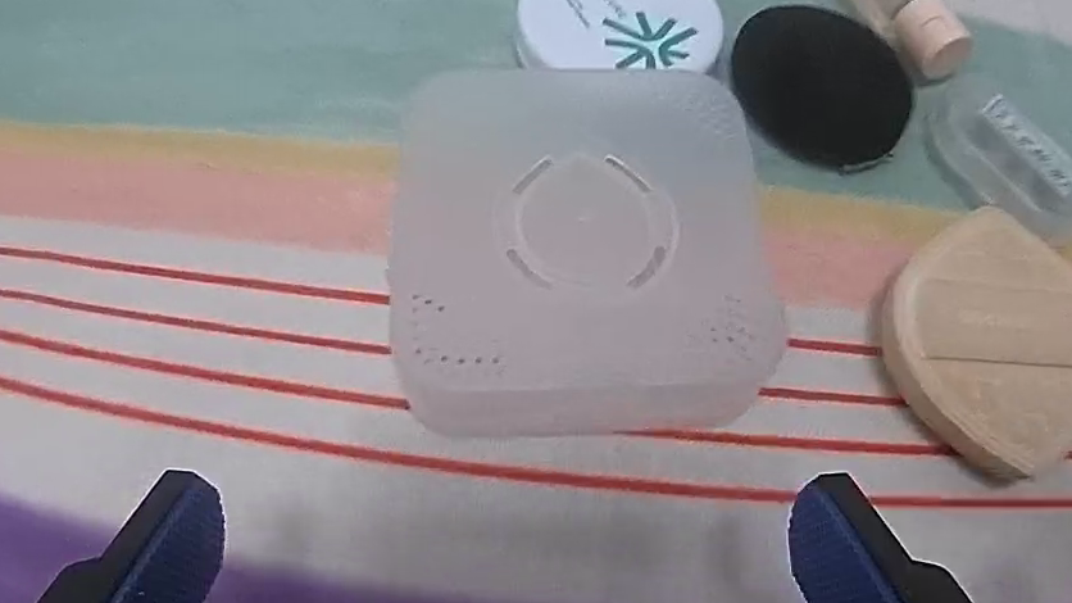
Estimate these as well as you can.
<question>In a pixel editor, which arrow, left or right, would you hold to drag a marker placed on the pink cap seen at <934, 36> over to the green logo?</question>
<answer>left</answer>
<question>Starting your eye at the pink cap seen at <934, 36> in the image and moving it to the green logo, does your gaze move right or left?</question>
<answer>left</answer>
